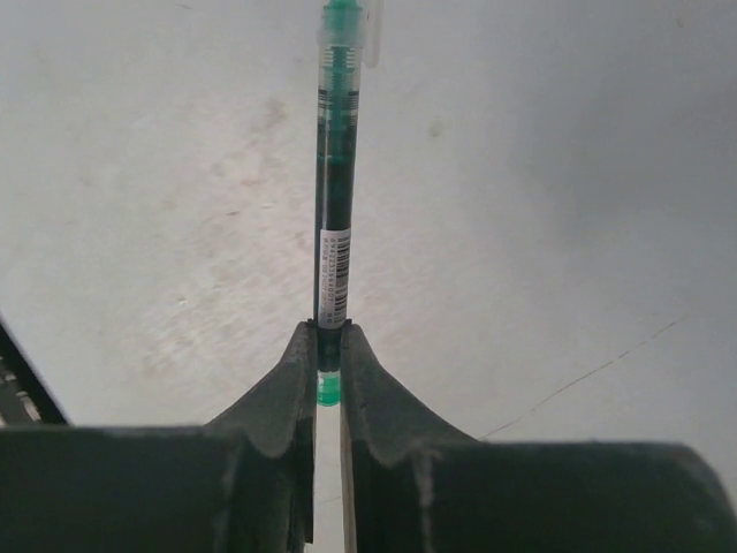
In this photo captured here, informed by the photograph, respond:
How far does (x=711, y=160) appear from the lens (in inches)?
6.52

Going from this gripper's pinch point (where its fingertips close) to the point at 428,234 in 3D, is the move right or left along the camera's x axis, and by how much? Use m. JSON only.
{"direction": "right", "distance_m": 0.036}

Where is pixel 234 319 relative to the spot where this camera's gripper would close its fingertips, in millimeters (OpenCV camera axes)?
(-59, 6, 107)

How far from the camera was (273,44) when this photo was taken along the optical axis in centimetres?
20.5

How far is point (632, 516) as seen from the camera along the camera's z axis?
0.102 ft

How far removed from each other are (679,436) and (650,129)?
0.375 feet

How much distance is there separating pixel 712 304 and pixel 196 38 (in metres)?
0.230

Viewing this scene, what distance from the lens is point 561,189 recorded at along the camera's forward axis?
0.601 ft

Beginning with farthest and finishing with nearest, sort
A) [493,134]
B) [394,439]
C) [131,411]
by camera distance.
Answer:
[131,411], [493,134], [394,439]

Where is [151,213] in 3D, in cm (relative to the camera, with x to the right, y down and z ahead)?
(-11.5, -3.3, 25.5)

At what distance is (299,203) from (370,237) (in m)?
0.036

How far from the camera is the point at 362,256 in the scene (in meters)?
0.219

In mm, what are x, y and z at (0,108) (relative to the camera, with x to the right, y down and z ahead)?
(-215, -98, 273)

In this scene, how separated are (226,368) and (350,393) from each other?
0.193m

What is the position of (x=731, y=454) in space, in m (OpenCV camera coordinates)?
(0.133, 0.065, 0.190)

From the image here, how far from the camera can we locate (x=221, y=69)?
0.708 ft

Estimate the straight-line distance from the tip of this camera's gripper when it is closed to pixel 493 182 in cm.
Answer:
8.9

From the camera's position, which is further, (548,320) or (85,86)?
(85,86)

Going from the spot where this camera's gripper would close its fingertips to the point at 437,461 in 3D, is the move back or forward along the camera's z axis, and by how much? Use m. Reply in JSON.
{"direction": "back", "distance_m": 0.117}

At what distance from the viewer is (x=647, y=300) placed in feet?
0.604

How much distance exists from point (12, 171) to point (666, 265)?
0.341m

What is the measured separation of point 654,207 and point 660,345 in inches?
1.99

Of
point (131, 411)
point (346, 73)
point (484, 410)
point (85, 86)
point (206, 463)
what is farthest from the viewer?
point (131, 411)

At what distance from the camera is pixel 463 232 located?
7.89 inches

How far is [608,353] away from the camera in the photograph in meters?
0.194

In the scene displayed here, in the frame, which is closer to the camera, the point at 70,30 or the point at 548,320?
the point at 548,320

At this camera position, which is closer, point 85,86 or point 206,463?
point 206,463
